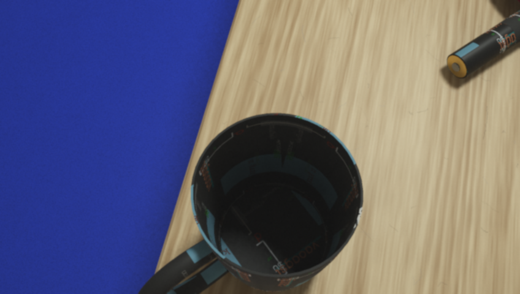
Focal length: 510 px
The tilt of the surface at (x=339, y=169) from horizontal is 87 degrees.
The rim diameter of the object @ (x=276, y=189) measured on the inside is 0.073 metres.
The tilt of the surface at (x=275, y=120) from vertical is 1 degree.
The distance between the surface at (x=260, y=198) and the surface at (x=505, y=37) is 0.195 metres.
